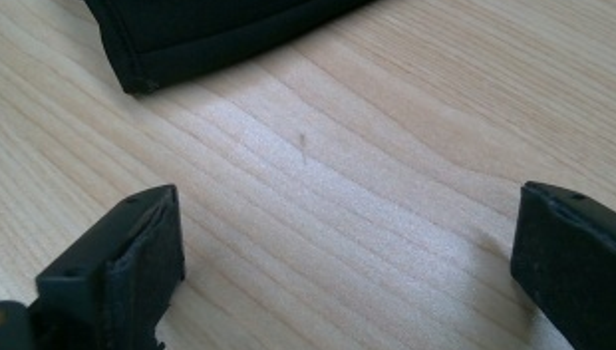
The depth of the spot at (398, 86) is 5.1 inches.
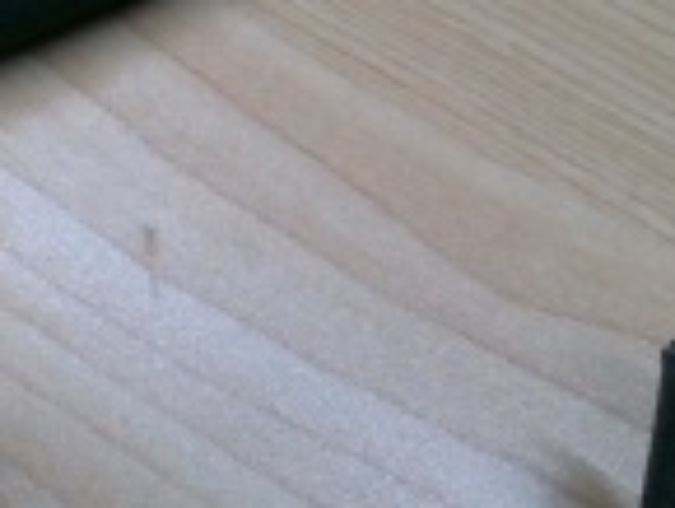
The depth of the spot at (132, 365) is 4.3 inches.
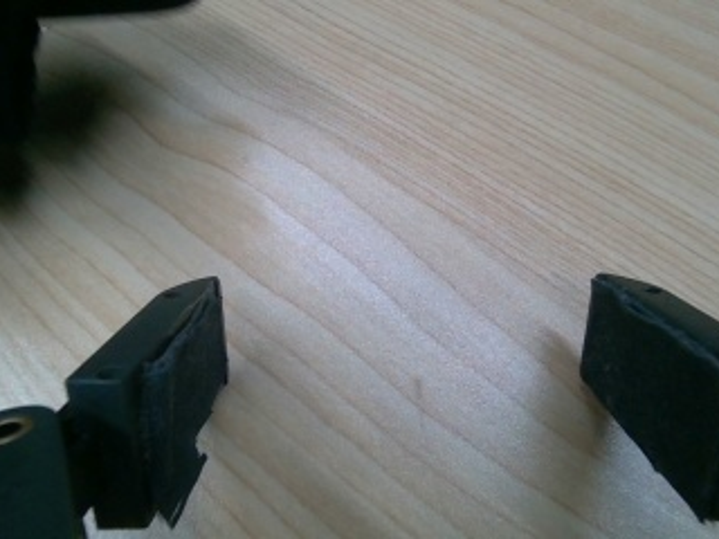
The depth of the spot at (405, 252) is 4.6 inches.
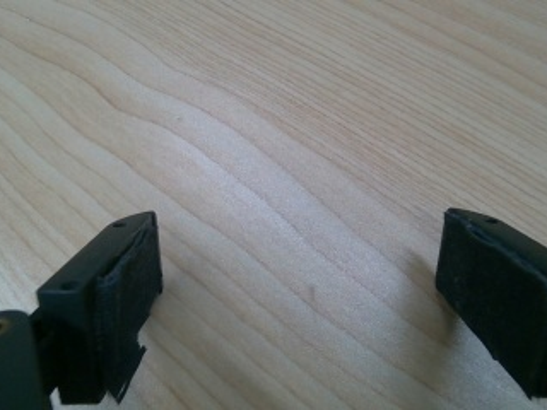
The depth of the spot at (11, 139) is 5.0 inches.
